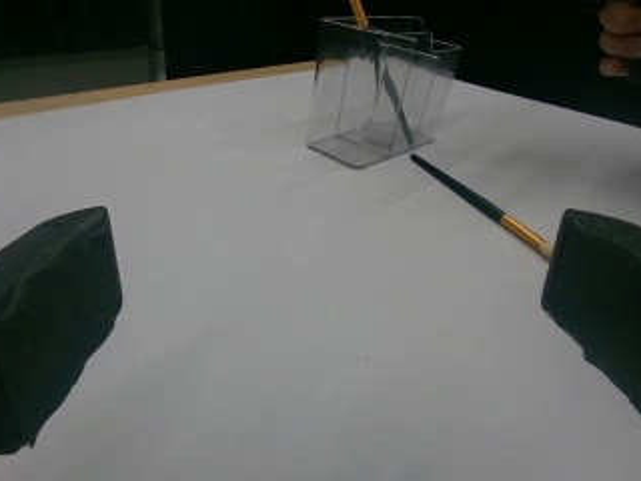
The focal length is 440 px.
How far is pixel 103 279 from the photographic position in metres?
0.075

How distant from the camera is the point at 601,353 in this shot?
0.248 ft

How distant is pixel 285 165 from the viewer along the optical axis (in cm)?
34.2

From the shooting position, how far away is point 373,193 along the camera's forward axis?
32.2 centimetres

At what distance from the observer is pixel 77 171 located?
294 mm

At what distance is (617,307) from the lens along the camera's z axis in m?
0.071

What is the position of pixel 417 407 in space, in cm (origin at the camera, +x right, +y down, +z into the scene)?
(3.8, 6.7, 17.4)

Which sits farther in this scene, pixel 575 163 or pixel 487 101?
pixel 487 101

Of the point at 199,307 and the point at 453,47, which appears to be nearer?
the point at 199,307

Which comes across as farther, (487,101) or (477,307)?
(487,101)

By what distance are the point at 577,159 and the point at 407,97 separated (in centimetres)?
20.2

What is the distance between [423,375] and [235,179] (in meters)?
0.194

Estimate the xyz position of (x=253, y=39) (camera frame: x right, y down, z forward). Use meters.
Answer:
(-0.269, -0.802, 1.717)

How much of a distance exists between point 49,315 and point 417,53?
1.079 ft

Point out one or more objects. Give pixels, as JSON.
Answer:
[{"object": "clear plastic organiser", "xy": [381, 91]}]

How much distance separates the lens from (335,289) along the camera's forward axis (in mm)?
227

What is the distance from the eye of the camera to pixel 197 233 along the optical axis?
0.252m

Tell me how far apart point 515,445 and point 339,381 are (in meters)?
0.070
